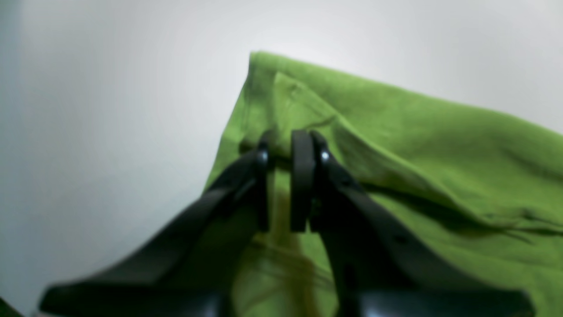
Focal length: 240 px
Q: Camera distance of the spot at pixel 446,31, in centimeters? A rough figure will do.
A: approximately 21 cm
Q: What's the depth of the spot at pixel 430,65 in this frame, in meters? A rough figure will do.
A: approximately 0.20 m
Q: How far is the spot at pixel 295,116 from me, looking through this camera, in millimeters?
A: approximately 151 mm
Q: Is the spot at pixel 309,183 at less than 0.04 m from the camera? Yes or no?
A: no
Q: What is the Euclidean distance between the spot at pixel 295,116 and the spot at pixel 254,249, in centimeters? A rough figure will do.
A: approximately 8 cm
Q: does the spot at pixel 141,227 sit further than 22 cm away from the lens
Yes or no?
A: no
